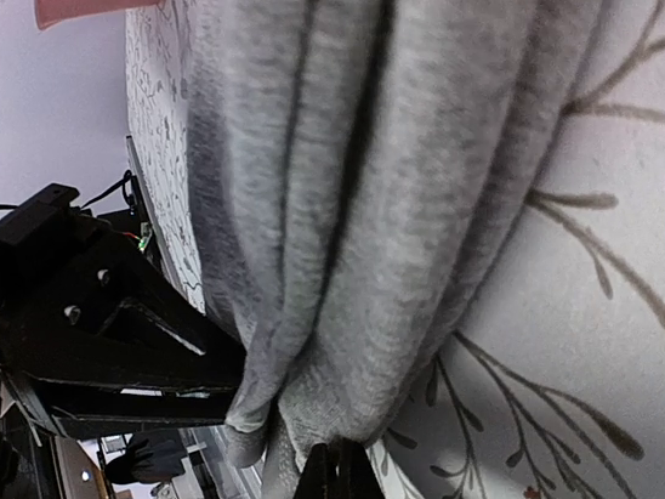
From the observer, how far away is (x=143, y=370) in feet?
0.379

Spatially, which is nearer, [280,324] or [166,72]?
[280,324]

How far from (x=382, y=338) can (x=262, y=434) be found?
0.072 meters

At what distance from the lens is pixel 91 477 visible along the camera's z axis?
3534 millimetres

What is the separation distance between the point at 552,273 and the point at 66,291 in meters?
0.143

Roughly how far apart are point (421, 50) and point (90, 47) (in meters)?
0.675

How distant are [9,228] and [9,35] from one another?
1.884 ft

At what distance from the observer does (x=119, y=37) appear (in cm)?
52.4

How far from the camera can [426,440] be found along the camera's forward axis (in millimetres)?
81

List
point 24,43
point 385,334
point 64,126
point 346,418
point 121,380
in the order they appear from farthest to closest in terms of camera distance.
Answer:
1. point 64,126
2. point 24,43
3. point 121,380
4. point 346,418
5. point 385,334

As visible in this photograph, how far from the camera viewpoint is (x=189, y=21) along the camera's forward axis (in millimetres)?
173

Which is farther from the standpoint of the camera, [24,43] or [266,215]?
[24,43]

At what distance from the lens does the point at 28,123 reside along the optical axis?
1.733 feet

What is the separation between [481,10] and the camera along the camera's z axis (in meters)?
0.033

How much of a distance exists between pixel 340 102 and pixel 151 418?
0.431 ft

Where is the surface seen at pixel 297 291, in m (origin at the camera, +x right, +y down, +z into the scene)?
(-0.006, 0.007, 0.072)

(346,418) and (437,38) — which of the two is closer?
(437,38)

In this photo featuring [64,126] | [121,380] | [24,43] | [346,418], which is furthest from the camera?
[64,126]

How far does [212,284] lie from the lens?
12.8cm

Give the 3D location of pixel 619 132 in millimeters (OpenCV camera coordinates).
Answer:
(32, -13, 37)

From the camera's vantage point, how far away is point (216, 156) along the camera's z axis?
102mm

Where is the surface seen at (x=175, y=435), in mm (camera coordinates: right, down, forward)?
(-1087, 1285, 2530)

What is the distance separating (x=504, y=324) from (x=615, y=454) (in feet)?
0.087
